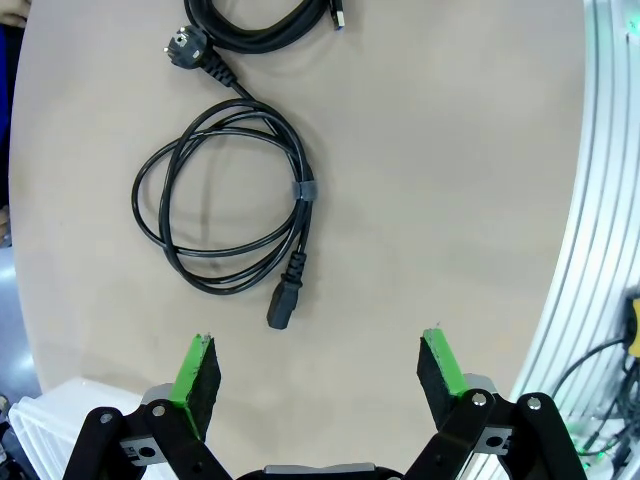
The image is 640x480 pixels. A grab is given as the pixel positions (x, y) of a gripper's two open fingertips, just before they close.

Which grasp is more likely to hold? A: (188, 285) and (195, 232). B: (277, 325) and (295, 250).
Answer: A

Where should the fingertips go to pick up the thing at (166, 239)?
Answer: [[234, 231], [254, 297]]

